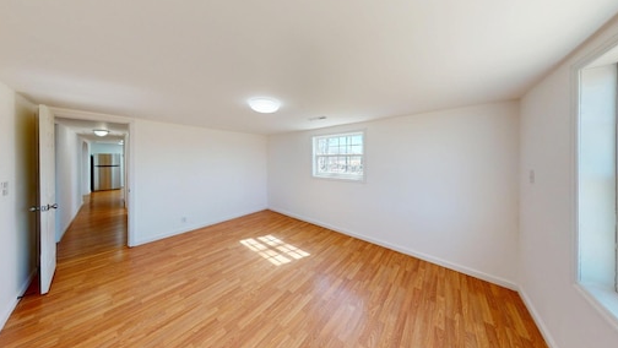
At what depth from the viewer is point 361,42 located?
1185mm

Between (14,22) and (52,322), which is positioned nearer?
(14,22)

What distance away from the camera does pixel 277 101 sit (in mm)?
2326

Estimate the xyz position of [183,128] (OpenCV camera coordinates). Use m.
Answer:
(-2.24, -0.87, 3.88)

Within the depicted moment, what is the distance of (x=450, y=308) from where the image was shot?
6.92 feet

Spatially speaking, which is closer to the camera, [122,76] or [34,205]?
[122,76]

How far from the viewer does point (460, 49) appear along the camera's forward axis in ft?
4.13

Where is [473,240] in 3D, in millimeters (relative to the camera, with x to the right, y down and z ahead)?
(1968, 764, 2632)

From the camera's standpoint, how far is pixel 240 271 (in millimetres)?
2761

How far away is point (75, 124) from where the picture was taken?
3948 mm

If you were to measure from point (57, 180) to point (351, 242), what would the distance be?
5.07 m

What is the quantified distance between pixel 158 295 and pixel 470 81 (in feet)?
11.6

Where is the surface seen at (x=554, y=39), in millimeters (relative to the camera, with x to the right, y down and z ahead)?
(1393, -767, 1154)

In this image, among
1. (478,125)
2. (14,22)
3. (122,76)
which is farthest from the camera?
(478,125)

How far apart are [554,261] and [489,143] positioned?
129cm

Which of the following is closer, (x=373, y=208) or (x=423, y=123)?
(x=423, y=123)

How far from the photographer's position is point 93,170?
870 centimetres

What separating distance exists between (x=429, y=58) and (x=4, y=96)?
349 centimetres

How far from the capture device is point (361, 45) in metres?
1.22

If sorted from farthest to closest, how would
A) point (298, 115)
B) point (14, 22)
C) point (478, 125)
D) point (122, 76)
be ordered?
point (298, 115) > point (478, 125) > point (122, 76) > point (14, 22)

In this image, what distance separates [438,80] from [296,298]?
7.92 feet

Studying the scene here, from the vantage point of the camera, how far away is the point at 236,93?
2116 millimetres

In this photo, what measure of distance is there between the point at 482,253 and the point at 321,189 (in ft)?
8.29
